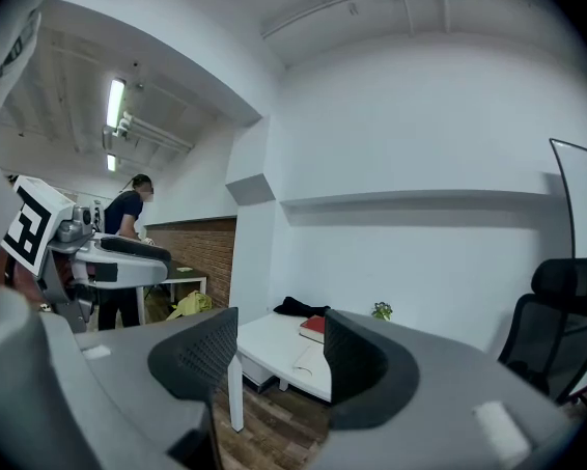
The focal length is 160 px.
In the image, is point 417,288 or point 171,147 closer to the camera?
point 417,288

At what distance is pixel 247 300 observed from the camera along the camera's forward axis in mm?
1035

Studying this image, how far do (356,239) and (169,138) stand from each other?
310.3 centimetres

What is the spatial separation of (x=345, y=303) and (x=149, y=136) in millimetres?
3525

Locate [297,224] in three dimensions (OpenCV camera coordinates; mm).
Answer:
(26, -74, 1112)

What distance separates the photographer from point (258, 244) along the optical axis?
1.04m

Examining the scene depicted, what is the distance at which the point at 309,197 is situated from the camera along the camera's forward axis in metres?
0.92

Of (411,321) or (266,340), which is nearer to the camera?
(266,340)

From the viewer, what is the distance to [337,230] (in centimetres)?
96.1

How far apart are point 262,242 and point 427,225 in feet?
3.22

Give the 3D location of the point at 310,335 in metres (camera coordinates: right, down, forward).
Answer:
(0.080, 0.440, 0.617)

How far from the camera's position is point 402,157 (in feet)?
2.19

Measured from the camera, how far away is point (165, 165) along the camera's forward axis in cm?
303.1

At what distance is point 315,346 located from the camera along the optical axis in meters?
0.56

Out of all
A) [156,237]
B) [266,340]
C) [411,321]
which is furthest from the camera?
[156,237]

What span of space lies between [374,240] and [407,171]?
15.70 inches

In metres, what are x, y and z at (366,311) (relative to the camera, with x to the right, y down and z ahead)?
(0.426, 0.440, 0.814)

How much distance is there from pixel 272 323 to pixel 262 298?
0.26 meters

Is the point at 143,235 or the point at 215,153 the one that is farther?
the point at 143,235

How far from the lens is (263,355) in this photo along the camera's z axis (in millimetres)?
469

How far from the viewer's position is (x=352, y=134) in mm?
816

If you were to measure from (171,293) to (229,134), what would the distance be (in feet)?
8.22

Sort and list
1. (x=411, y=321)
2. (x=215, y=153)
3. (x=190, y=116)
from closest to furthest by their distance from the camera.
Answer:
1. (x=411, y=321)
2. (x=215, y=153)
3. (x=190, y=116)
